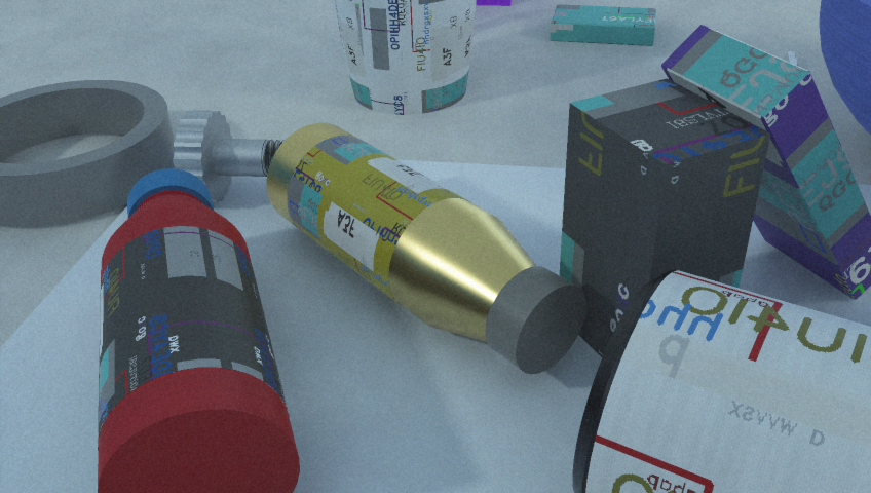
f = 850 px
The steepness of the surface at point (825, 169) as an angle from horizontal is 90 deg.
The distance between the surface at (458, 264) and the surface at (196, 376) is 8.9 cm.
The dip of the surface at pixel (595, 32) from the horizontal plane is 90 deg.
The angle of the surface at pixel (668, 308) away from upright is 81 deg.
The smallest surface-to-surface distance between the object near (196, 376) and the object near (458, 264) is 2.1 cm.
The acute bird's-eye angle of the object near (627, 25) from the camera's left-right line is 13 deg.
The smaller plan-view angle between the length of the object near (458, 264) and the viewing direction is 38 deg.
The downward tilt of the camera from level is 34 deg.
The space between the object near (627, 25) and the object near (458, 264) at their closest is 21.0 cm.
